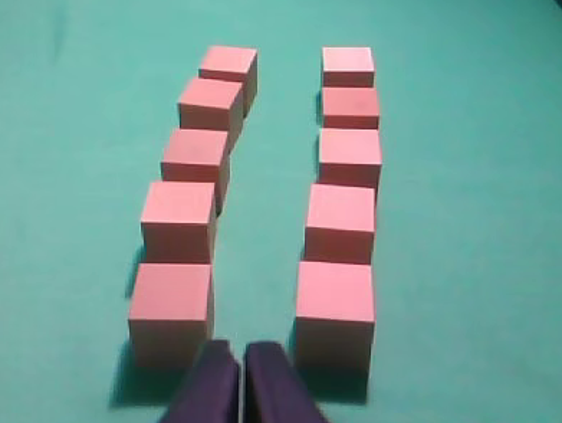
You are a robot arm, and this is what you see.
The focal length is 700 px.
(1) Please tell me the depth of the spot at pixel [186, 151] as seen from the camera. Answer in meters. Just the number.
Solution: 0.341
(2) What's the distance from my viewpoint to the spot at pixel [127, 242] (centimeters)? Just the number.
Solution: 33.0
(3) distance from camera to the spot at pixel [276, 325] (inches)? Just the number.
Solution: 11.5
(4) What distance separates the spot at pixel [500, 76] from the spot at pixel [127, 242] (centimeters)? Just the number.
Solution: 26.4
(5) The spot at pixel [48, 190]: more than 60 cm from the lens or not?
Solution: no
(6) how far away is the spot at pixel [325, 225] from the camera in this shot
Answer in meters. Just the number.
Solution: 0.304
